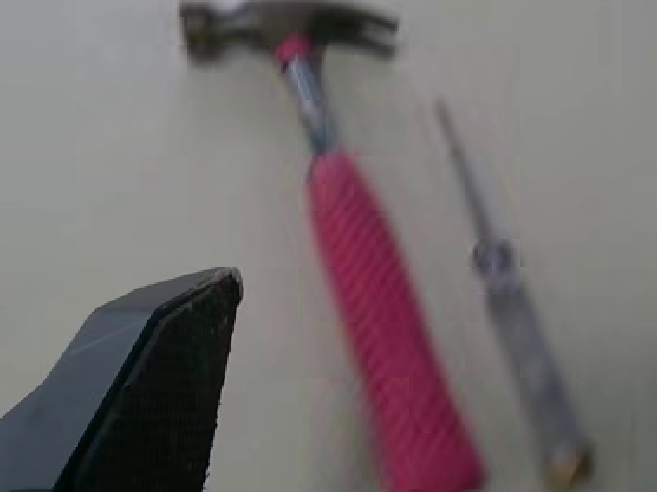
Point (496, 362) and point (113, 330) differ in depth, and the closer of them is point (113, 330).
Seen from the camera, of point (305, 174) and point (110, 465) the further one is point (305, 174).
A string stretched from point (390, 395) to point (305, 174) would measure 72 millimeters.
The camera is separated from point (427, 165) by 196 millimeters.
